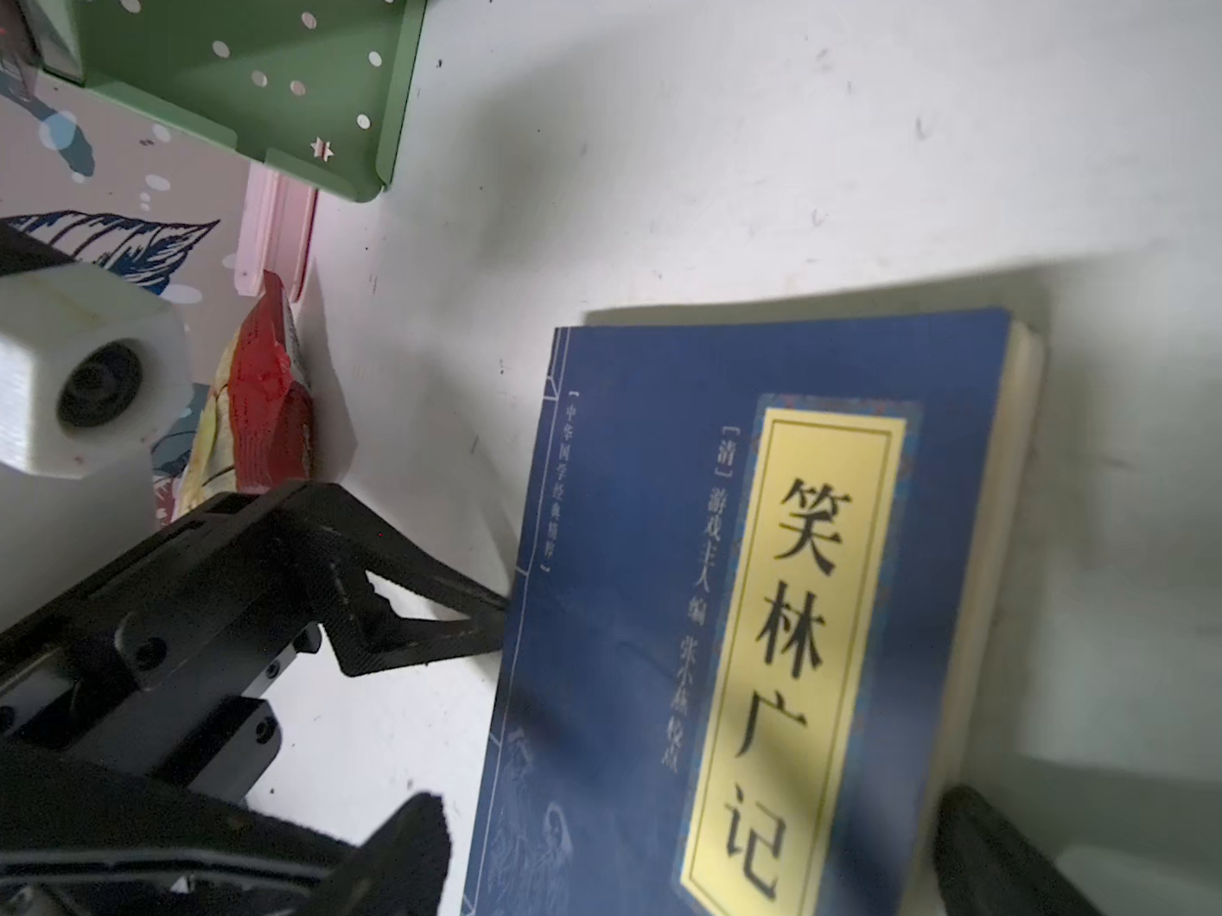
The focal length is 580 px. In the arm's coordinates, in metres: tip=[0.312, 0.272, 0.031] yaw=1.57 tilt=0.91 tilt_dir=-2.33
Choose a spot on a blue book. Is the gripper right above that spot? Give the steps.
Blue book: at (775, 476)
Going straight down, the gripper lands at: (736, 803)
Offset right in the picture: about 0.009 m
Offset up in the picture: about 0.053 m
Picture right, in the arm's axes = (cos(yaw), sin(yaw)) = (cos(1.57), sin(1.57)) = (0.001, 1.000)
Picture up, in the arm's axes = (-sin(yaw), cos(yaw)) = (-1.000, 0.001)
Move = offset right * picture right + offset up * picture up = 0.009 * (0.001, 1.000) + 0.053 * (-1.000, 0.001) = (-0.053, 0.009) m
Target = tip + move = (0.312, 0.272) + (-0.053, 0.009) = (0.259, 0.281) m
Distance to move = sqrt((-0.053)^2 + 0.009^2) = 0.054 m
Lined up (within 0.02 m)? 0.054 >= 0.02, so no
